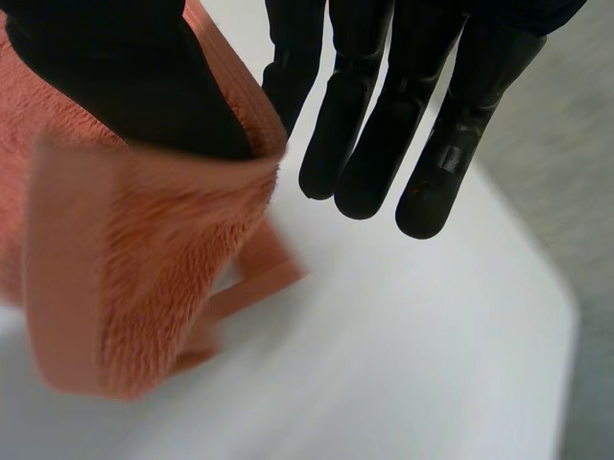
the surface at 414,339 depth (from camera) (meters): 0.393
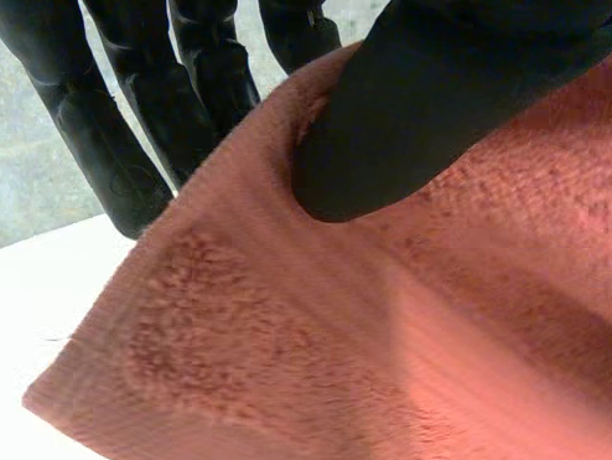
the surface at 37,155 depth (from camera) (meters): 0.617
